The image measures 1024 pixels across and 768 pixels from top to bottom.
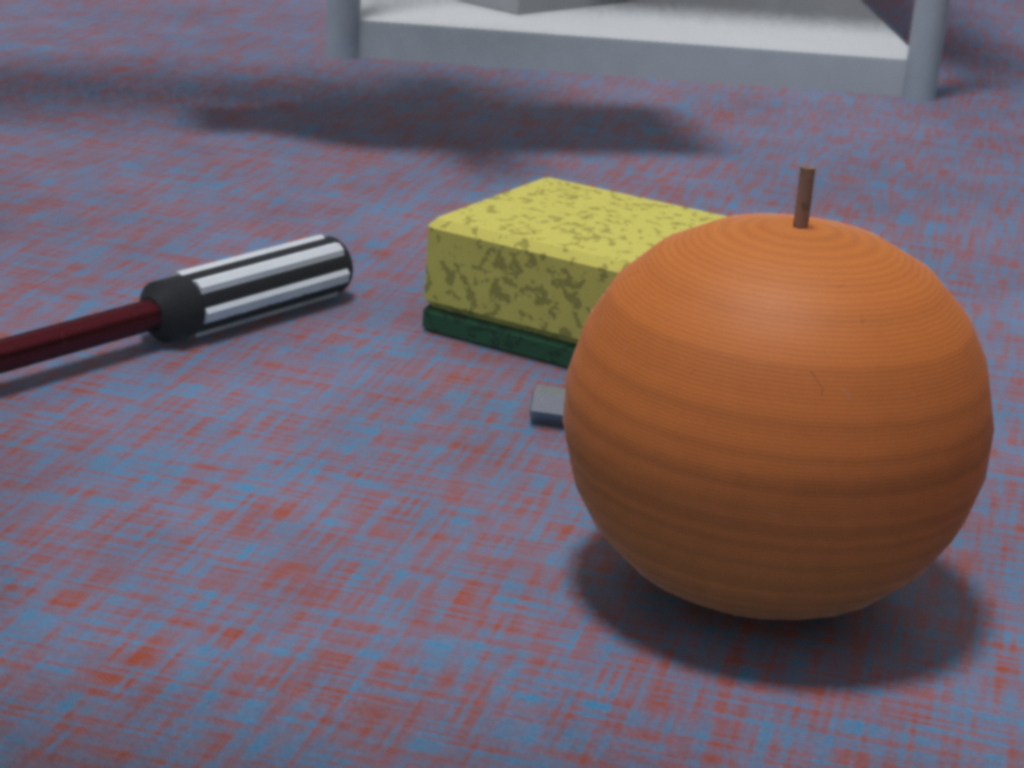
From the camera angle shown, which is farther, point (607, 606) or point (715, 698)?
point (607, 606)

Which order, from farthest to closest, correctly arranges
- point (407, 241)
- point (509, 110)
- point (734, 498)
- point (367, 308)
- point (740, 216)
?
point (509, 110), point (407, 241), point (367, 308), point (740, 216), point (734, 498)

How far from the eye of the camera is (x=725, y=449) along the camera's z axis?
30.8 centimetres

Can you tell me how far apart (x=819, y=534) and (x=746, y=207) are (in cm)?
30.0

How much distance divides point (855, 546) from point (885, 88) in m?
0.488

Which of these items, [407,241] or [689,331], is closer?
[689,331]

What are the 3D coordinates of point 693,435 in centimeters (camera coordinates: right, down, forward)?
(2.8, 0.8, 30.9)

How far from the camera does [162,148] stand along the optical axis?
0.613 meters

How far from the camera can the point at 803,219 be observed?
12.91 inches

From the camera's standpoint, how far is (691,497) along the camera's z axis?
312mm

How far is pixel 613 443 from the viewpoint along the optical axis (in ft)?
1.050

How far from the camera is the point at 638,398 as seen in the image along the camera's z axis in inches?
12.41

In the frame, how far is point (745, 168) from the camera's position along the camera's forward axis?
0.645m

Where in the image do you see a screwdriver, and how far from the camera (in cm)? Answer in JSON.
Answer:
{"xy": [199, 301], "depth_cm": 44.6}

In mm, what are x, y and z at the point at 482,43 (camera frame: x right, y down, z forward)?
(-11, -130, 764)

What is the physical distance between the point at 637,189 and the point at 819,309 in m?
0.303

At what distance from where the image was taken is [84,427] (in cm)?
40.0

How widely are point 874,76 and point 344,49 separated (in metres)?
0.204
